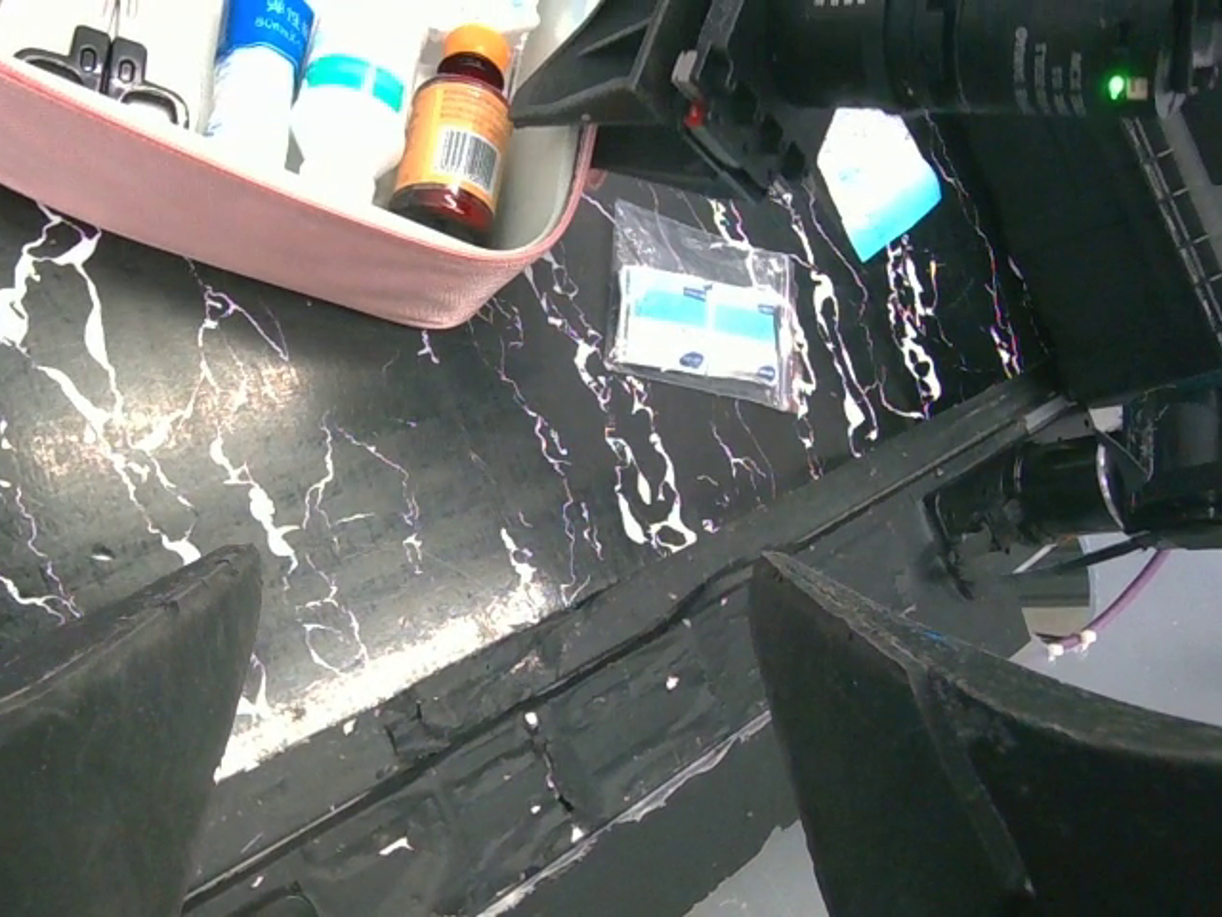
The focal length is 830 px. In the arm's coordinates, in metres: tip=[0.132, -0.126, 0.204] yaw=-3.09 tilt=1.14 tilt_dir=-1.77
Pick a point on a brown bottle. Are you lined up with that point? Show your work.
Brown bottle: at (447, 180)
Going straight down, the gripper lands at: (266, 600)
Gap right in the picture ≈ 0.049 m
Gap up in the picture ≈ 0.163 m
Picture right, in the arm's axes = (cos(yaw), sin(yaw)) = (cos(-3.09), sin(-3.09)) = (-0.999, -0.052)
Picture up, in the arm's axes = (-sin(yaw), cos(yaw)) = (0.052, -0.999)
Move = gap right × picture right + gap up × picture up = 0.049 × (-0.999, -0.052) + 0.163 × (0.052, -0.999) = (-0.040, -0.165) m
New position = tip + move = (0.132, -0.126) + (-0.040, -0.165) = (0.092, -0.291) m
Distance to move = √((-0.040)² + (-0.165)²) = 0.170 m
Lined up (within 0.02 m)? 0.170 ≥ 0.02, so no
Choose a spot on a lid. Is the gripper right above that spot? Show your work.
Lid: at (476, 39)
Going straight down, the gripper lands at: (266, 600)
Gap right in the picture ≈ 0.066 m
Gap up in the picture ≈ 0.240 m
Picture right, in the arm's axes = (cos(yaw), sin(yaw)) = (cos(-3.09), sin(-3.09)) = (-0.999, -0.052)
Picture up, in the arm's axes = (-sin(yaw), cos(yaw)) = (0.052, -0.999)
Move = gap right × picture right + gap up × picture up = 0.066 × (-0.999, -0.052) + 0.240 × (0.052, -0.999) = (-0.053, -0.243) m
New position = tip + move = (0.132, -0.126) + (-0.053, -0.243) = (0.079, -0.369) m
Distance to move = √((-0.053)² + (-0.243)²) = 0.249 m
Lined up (within 0.02 m)? 0.249 ≥ 0.02, so no
